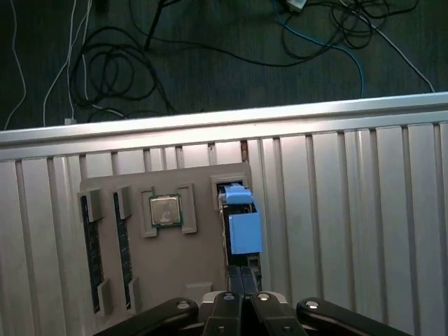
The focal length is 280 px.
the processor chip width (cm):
3.4
